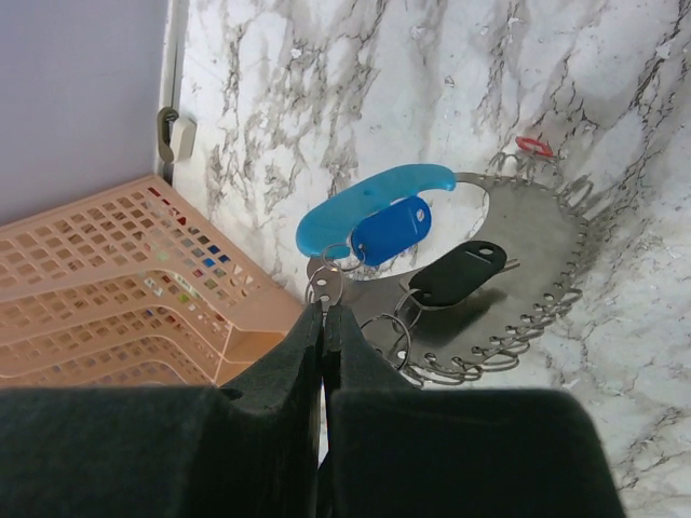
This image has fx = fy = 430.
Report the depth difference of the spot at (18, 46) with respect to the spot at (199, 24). Approx. -6.0cm.
